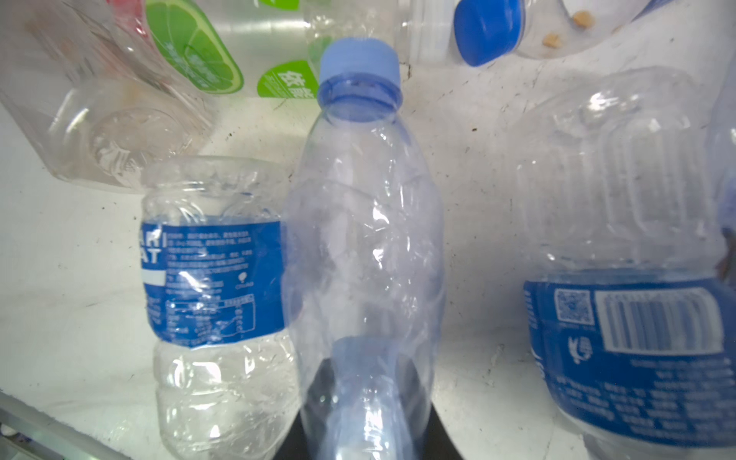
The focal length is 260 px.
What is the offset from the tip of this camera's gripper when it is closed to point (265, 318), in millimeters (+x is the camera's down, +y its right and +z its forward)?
(-12, -41, 17)

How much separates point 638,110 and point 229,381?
0.176m

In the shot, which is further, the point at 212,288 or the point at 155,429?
the point at 155,429

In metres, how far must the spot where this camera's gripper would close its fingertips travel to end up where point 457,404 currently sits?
0.084

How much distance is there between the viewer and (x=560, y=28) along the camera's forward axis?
12.8 centimetres

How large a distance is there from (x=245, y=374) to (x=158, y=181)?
8.6cm

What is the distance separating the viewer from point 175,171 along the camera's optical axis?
4.44 inches

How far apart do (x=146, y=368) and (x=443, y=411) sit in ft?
0.592

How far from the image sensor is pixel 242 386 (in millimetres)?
108

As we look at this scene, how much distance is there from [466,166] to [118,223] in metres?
0.224

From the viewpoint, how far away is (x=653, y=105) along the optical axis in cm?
8.4

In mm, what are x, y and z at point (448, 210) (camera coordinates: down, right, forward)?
(-7, 48, 148)

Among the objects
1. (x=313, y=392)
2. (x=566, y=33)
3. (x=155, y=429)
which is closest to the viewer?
(x=313, y=392)

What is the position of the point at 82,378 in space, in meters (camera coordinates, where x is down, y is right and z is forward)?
(0.093, -0.180, 0.165)

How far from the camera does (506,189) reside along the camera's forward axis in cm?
14.5

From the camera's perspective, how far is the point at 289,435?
0.061 m

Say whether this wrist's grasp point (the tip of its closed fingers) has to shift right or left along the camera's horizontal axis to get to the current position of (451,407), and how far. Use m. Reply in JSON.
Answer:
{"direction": "right", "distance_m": 0.049}

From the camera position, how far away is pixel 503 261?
0.472 ft

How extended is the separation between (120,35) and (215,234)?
114mm

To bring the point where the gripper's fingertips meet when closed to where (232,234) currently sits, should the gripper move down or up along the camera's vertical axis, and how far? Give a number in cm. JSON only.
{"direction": "up", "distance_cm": 4.6}

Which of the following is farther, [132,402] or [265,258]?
[132,402]

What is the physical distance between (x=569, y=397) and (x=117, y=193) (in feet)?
0.872

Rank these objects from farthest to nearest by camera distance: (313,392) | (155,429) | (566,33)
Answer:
1. (155,429)
2. (566,33)
3. (313,392)

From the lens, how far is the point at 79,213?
174 mm

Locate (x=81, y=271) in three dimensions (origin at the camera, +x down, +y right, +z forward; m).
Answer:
(0.031, -0.187, 0.170)

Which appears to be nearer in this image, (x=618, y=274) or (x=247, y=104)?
(x=618, y=274)

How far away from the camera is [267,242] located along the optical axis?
113mm
